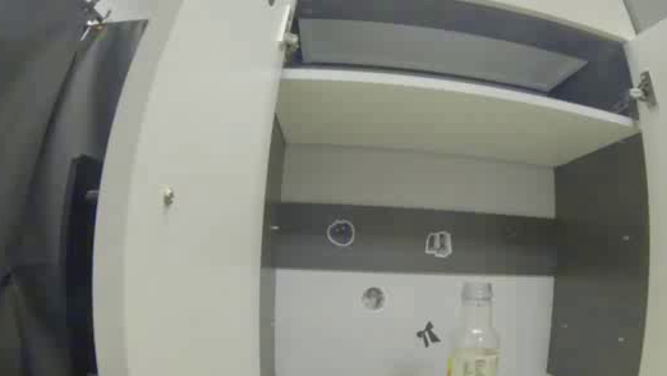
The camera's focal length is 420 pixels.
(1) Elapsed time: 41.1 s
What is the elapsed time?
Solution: The elapsed time is 41.1 s.
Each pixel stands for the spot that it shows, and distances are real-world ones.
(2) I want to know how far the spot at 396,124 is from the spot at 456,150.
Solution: Approx. 0.155 metres.
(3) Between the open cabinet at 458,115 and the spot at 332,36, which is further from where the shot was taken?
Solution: The spot at 332,36.
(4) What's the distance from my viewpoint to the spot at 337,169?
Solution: Approx. 0.725 metres.
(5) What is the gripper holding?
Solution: Nothing that can be seen
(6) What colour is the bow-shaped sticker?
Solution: Black
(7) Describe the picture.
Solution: An open cabinet with pale doors and dark side panels has a few stickers on its back and a clear bottle standing in front at the bottom.
